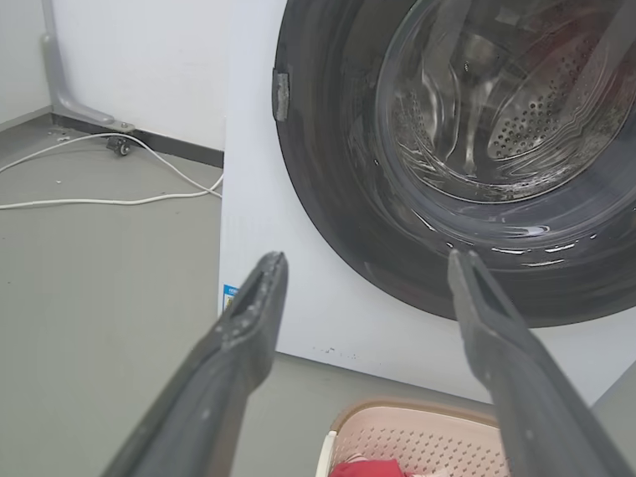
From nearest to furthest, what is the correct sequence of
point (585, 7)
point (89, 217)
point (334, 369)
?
point (585, 7) → point (334, 369) → point (89, 217)

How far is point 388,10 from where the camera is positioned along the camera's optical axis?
37.0cm

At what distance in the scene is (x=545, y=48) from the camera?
39.1 cm

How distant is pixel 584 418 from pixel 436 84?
0.445 m

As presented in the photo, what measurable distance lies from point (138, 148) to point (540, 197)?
1.153 m

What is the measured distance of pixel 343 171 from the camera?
0.452 metres

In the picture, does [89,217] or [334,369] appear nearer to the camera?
[334,369]

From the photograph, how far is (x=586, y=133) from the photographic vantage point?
0.426 meters

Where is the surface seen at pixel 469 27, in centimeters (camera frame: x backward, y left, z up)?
(-39.7, -15.3, 21.7)

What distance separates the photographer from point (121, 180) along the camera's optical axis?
3.694 feet

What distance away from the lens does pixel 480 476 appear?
1.729 ft

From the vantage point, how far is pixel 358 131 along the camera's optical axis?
1.434ft

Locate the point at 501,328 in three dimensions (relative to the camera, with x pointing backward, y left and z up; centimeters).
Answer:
(-7.2, -3.4, -1.7)

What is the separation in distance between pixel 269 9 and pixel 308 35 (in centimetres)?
5.1

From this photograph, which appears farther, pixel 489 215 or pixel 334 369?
pixel 334 369

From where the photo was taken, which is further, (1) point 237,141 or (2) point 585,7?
(1) point 237,141

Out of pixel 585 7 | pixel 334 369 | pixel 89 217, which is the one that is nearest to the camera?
pixel 585 7

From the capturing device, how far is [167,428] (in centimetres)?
6.3

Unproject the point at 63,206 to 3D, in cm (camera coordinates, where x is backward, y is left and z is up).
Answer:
(-100.0, 56.9, 7.3)

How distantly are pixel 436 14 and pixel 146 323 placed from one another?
0.660 meters

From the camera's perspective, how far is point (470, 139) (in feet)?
1.546

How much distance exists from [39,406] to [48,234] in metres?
0.420

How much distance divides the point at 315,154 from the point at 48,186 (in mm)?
882
